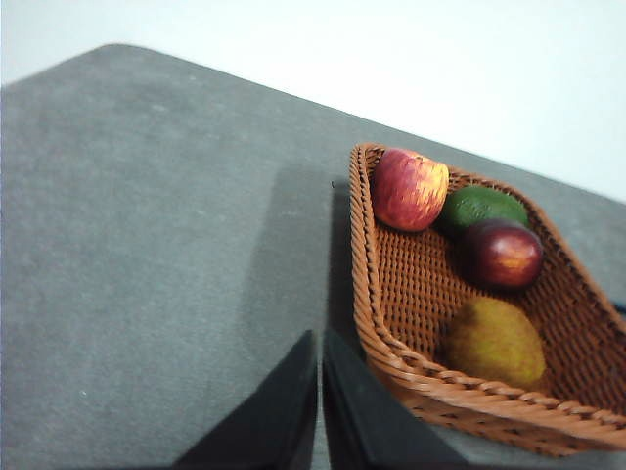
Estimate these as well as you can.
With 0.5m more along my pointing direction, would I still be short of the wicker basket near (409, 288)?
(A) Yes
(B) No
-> B
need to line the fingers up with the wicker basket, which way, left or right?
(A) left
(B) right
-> B
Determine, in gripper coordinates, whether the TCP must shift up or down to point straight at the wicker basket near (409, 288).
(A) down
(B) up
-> A
